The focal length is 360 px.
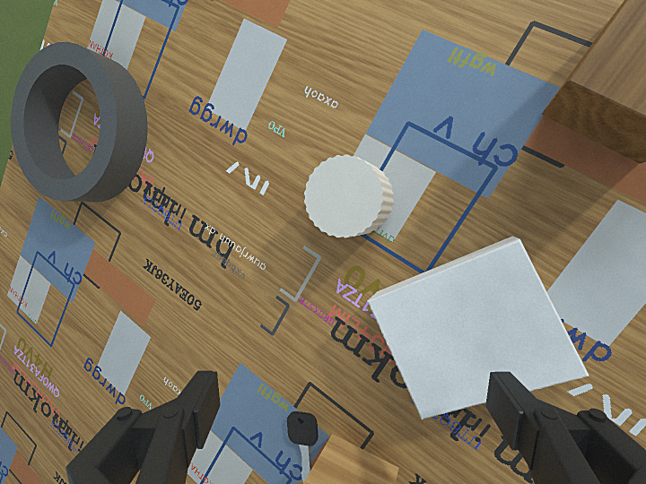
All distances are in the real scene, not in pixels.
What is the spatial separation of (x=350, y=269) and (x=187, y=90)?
6.17 inches

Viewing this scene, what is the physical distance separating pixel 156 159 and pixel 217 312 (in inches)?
4.42

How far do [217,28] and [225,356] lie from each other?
0.683ft

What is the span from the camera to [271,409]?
22.9 centimetres

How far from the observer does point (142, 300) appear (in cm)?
26.1

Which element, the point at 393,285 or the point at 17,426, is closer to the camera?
the point at 393,285

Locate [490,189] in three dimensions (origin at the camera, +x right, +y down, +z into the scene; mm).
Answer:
(81, -25, 176)

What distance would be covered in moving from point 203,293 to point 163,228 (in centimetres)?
5.4

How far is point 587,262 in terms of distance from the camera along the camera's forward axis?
0.538ft

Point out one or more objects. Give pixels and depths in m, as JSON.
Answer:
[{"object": "key", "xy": [303, 436], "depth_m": 0.219}, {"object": "box", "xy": [475, 329], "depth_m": 0.160}, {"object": "cap", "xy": [348, 196], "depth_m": 0.171}]

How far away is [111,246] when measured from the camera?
268 millimetres

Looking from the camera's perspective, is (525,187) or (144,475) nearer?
(144,475)

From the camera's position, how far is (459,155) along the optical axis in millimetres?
180

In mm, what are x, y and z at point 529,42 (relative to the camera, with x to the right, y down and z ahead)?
(95, -91, 166)

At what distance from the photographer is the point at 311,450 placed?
22.1 centimetres

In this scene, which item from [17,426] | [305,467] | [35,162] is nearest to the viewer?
[305,467]

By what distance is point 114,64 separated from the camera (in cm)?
24.2

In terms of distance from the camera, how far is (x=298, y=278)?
0.708 ft
